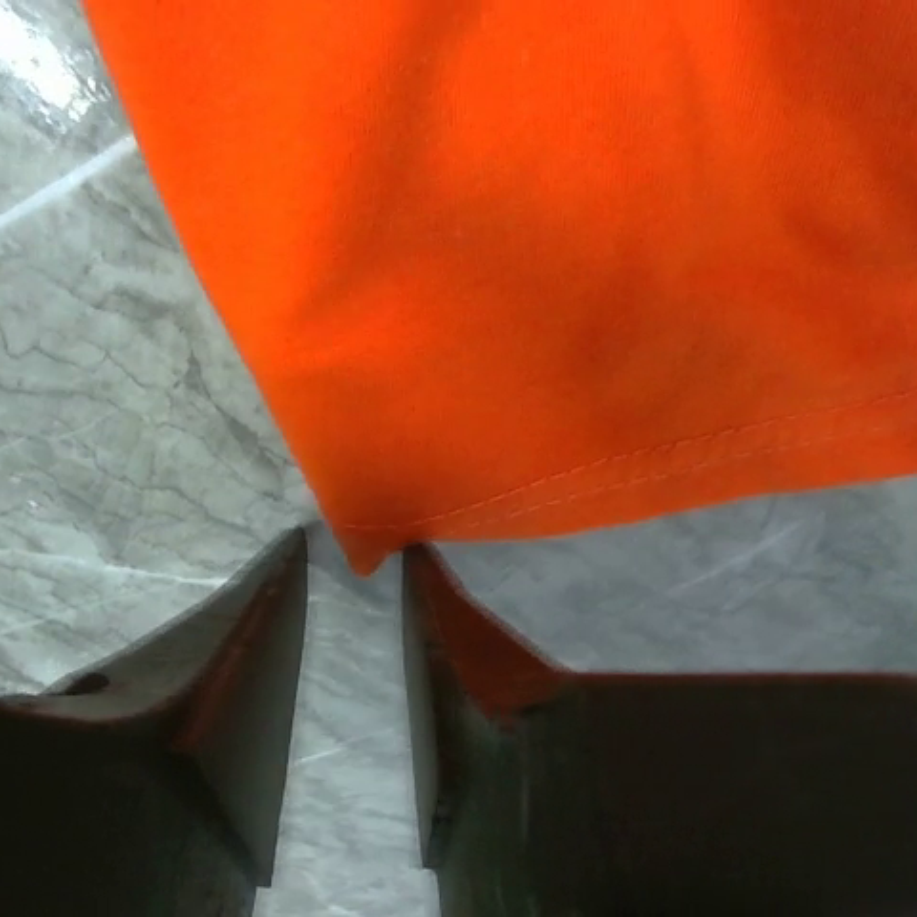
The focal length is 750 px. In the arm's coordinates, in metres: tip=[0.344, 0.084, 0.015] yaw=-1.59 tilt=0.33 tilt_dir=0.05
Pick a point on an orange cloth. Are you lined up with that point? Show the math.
Orange cloth: pixel (551, 266)
Spot straight below the gripper: (351, 547)
Error right in the picture ≈ 0.032 m
Error up in the picture ≈ 0.059 m
Picture right, in the arm's axes = (cos(yaw), sin(yaw)) = (cos(-1.59), sin(-1.59)) = (-0.019, -1.000)
Picture up, in the arm's axes = (-sin(yaw), cos(yaw)) = (1.000, -0.019)
Move = error right * picture right + error up * picture up = 0.032 * (-0.019, -1.000) + 0.059 * (1.000, -0.019) = (0.058, -0.033) m
Target = tip + move = (0.344, 0.084) + (0.058, -0.033) = (0.402, 0.051) m
Length of the move = sqrt(0.058^2 + (-0.033)^2) = 0.067 m
Lined up (within 0.02 m)? 0.067 >= 0.02, so no
